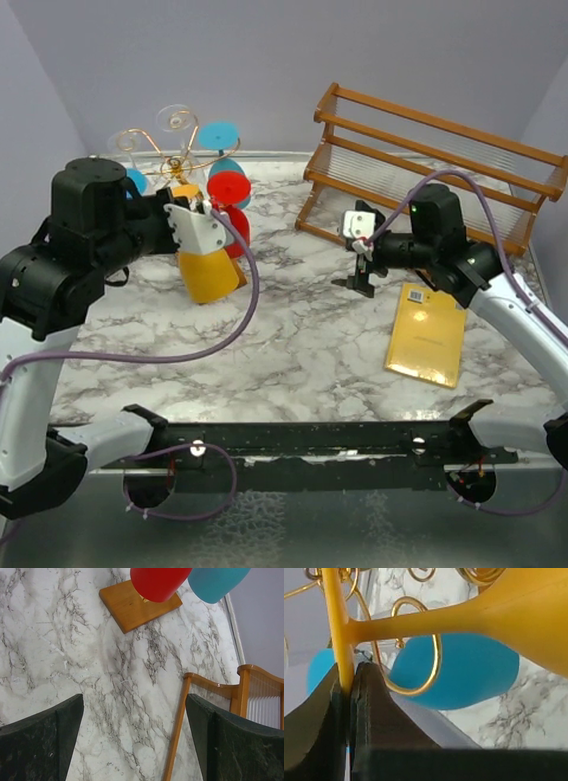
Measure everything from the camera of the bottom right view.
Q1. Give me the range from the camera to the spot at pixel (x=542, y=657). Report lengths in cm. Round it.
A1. 16 cm

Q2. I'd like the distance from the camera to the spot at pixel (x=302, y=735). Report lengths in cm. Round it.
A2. 8 cm

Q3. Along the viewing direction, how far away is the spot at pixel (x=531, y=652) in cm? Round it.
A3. 16 cm

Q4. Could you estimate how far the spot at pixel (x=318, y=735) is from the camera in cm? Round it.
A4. 8 cm

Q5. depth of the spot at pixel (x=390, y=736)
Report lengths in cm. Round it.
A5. 8 cm

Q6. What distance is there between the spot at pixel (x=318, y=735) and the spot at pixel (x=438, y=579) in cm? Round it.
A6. 61 cm

